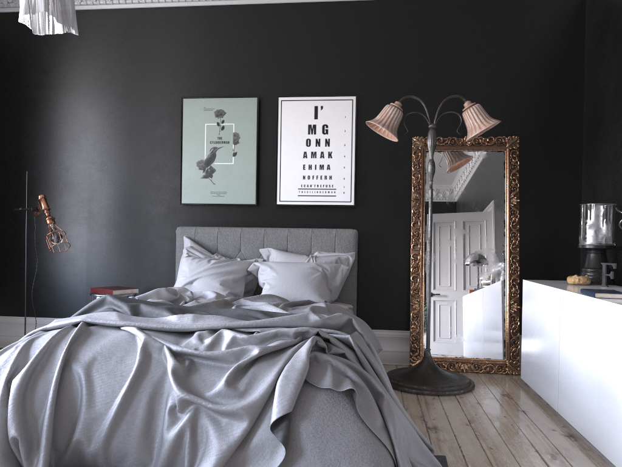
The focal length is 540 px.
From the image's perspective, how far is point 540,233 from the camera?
5061 mm

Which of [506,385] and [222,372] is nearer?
[222,372]

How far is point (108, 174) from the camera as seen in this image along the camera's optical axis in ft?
18.2

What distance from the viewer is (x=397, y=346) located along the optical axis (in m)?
5.20

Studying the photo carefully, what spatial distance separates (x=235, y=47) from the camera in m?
5.38

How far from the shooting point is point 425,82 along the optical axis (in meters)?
5.17

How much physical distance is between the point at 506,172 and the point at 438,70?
117 centimetres

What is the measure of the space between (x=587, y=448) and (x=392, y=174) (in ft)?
9.52

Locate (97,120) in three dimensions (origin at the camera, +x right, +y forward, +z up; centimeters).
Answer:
(-220, 556, 128)

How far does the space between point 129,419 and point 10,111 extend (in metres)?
4.48

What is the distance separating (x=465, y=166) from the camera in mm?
5088

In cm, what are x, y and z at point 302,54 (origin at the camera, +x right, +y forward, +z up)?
(-9, 531, 187)

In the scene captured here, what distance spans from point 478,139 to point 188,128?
283 cm

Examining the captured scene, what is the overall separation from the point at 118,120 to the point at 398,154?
2.87 m

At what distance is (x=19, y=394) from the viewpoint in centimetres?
255

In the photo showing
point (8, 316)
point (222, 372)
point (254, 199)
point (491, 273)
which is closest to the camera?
point (222, 372)

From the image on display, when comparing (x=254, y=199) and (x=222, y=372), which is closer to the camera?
(x=222, y=372)

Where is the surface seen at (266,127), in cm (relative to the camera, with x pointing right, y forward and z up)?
(-44, 535, 115)

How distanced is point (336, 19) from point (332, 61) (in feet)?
1.34

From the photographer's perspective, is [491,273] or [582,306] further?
[491,273]

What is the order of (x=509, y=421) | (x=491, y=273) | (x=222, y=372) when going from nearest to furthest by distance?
(x=222, y=372) → (x=509, y=421) → (x=491, y=273)

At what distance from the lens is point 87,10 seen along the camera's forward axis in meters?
5.56

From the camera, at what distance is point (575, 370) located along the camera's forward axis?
132 inches
